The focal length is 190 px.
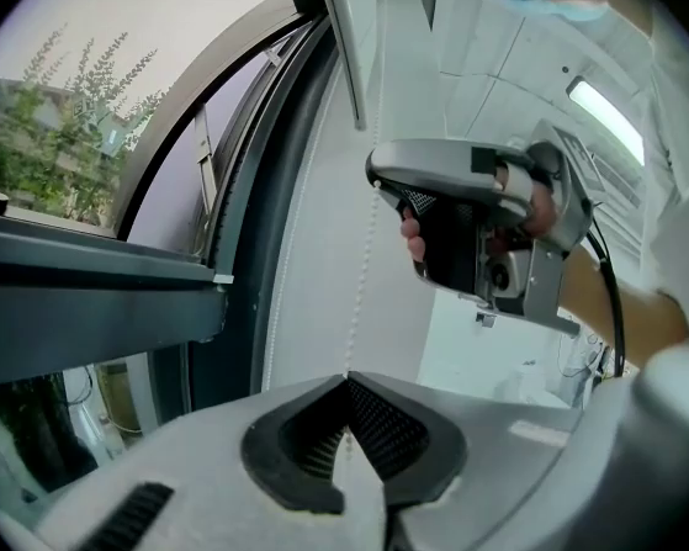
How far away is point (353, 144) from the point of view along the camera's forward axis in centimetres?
26.8

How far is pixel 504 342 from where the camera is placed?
4.648 feet

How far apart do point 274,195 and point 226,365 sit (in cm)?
26.2

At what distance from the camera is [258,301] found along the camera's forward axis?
234 mm

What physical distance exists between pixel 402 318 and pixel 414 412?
17.9 centimetres

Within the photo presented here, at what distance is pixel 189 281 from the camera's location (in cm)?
16.1

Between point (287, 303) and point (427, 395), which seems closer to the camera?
point (427, 395)

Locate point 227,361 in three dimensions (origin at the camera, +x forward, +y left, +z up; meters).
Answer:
(0.232, 0.175, -0.128)

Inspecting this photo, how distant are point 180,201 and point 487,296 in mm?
593

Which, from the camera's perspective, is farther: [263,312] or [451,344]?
[451,344]

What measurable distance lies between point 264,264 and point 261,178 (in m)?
0.13

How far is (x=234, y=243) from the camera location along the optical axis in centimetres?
21.5

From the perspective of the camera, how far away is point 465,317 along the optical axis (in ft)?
5.04

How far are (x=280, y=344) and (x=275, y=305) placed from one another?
0.06 m

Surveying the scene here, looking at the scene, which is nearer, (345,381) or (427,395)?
(427,395)

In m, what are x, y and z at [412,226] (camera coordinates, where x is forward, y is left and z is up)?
(0.140, -0.053, 0.039)

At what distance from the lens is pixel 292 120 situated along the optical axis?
0.824 feet

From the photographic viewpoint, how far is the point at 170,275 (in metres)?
0.14

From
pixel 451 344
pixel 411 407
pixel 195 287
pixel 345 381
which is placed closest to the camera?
pixel 411 407

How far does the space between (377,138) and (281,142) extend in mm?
151

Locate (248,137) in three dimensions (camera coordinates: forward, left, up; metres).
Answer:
(0.206, 0.129, 0.192)

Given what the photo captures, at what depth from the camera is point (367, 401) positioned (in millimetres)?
82

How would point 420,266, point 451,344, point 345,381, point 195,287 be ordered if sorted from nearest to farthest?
point 345,381 < point 420,266 < point 195,287 < point 451,344
